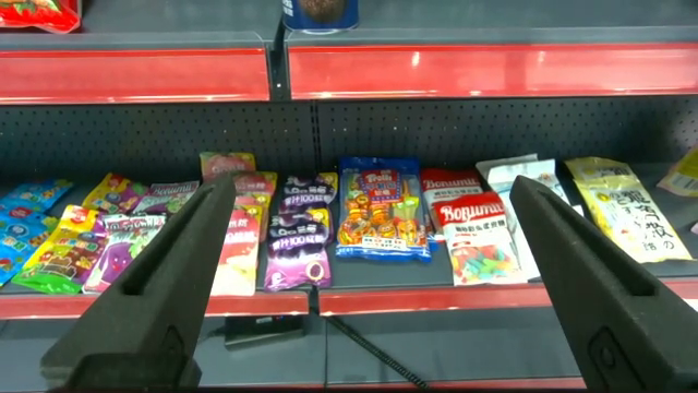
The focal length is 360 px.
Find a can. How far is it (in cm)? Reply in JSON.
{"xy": [319, 16], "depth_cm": 27.8}
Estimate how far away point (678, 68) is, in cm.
29.0
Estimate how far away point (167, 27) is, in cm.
30.1
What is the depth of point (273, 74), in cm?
28.7
